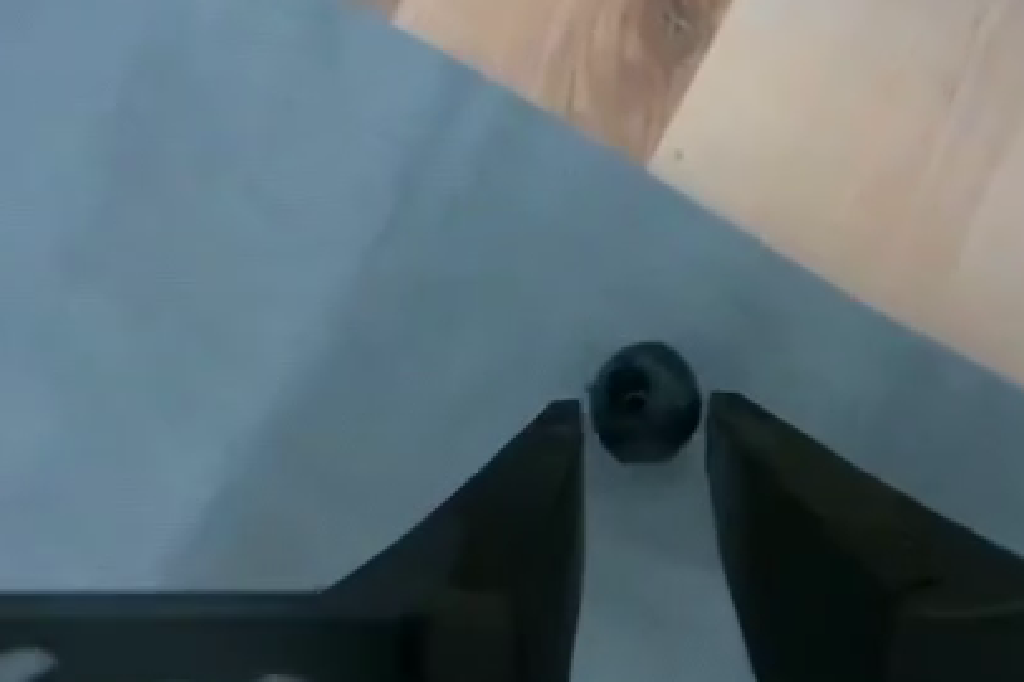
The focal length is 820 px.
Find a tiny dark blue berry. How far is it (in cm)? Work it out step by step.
Location: (637, 396)
Endpoints: (646, 343), (646, 461)
Apparent size = 461 − 343 = 118 px
Real size ≈ 1.6 cm
Depth = focal length × real size ÷ apparent size = 820 × 1.6 ÷ 118 = 11.1 cm
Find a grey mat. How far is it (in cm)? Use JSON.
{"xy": [132, 283], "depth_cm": 12.2}
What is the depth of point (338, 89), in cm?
12.1
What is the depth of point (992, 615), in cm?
4.5
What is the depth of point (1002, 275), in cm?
11.5
